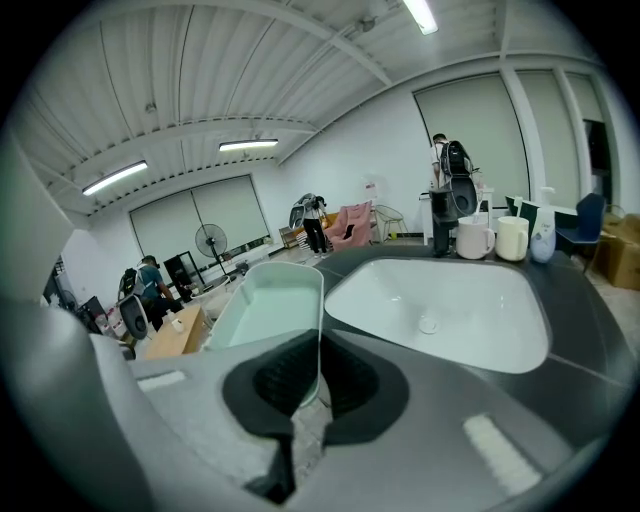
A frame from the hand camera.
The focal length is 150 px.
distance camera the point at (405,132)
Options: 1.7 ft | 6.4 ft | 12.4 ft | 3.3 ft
6.4 ft

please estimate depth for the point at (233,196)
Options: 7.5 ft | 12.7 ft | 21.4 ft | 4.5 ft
12.7 ft

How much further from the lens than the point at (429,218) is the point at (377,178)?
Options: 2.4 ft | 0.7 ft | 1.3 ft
2.4 ft

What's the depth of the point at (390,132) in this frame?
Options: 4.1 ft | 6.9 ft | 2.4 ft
6.9 ft

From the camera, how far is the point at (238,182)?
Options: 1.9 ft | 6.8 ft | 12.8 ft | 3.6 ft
12.8 ft

